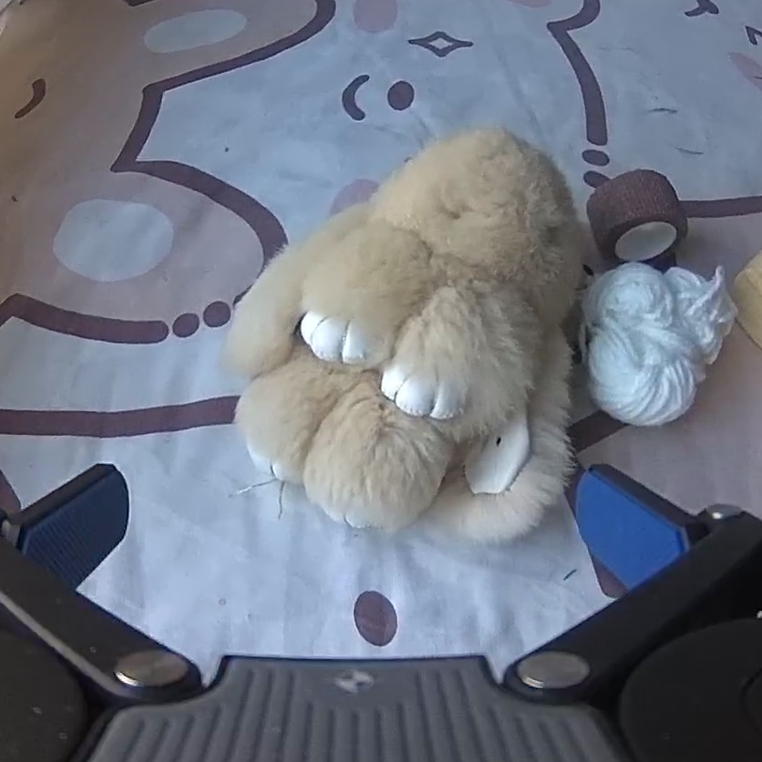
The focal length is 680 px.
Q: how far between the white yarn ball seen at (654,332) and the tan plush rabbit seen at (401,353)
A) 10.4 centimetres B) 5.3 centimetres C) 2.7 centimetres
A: A
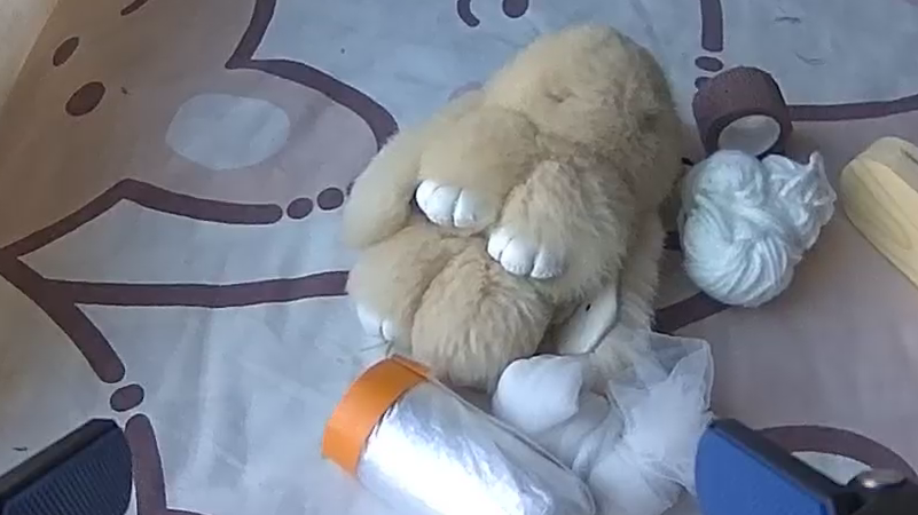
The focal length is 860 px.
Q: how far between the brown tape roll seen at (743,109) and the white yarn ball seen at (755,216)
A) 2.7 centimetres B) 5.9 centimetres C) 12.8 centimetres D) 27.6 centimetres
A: B
